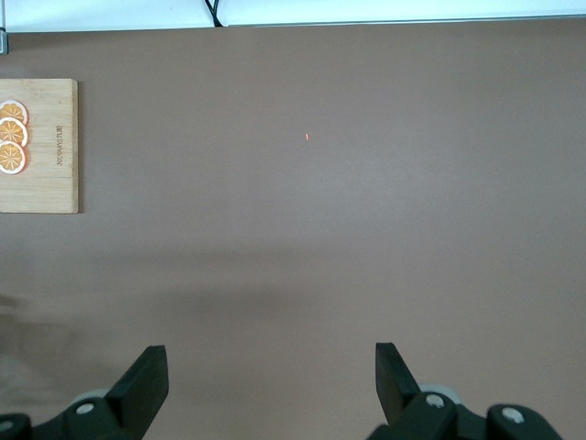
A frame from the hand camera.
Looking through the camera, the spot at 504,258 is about 60.4 cm away.
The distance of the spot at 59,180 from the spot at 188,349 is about 38.0 cm.
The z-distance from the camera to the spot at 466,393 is 61.4 cm.
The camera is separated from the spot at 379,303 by 61.7 cm.
